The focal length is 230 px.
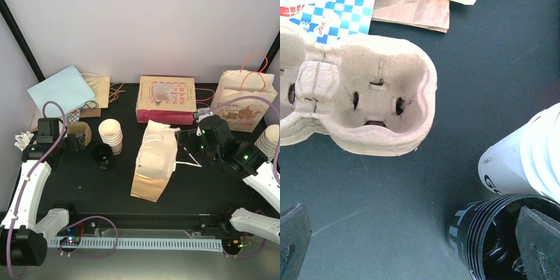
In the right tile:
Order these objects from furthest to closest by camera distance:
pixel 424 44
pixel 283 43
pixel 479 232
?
pixel 424 44, pixel 283 43, pixel 479 232

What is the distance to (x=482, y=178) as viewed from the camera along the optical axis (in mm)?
286

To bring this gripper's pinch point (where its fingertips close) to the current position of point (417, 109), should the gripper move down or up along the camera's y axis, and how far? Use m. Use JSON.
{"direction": "up", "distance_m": 0.063}

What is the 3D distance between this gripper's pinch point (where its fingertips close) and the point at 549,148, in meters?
0.114

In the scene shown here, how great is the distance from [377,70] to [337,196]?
0.480ft

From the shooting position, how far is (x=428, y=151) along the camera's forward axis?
28.9 centimetres

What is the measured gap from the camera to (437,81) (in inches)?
12.38

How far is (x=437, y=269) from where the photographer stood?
26.0 centimetres

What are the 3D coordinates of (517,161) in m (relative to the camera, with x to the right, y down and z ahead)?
(0.084, 0.019, 0.199)

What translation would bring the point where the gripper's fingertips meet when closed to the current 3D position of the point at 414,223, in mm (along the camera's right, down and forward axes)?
(-4, 64, 171)

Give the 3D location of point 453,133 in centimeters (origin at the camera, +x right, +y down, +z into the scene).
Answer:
(4.4, -0.9, 30.2)

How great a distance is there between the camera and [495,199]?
188mm

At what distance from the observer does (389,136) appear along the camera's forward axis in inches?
7.68

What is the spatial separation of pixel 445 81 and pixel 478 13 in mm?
135

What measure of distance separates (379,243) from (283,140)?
0.487ft

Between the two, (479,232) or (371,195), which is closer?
(479,232)

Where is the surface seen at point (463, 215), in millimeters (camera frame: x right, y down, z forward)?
(42, 74, 223)

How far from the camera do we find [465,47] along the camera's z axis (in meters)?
0.337

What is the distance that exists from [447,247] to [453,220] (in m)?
0.046

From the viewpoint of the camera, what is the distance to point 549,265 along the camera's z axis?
0.259 ft

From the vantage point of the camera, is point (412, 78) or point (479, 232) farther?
point (412, 78)

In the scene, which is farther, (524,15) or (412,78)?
(524,15)

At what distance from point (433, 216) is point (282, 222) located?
21.7 centimetres

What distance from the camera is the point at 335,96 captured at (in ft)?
0.649

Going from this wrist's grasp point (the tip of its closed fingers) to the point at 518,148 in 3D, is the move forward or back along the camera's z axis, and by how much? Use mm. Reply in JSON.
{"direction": "forward", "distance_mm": 102}

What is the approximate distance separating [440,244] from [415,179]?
0.266ft

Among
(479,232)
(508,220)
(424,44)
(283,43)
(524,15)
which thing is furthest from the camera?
(524,15)
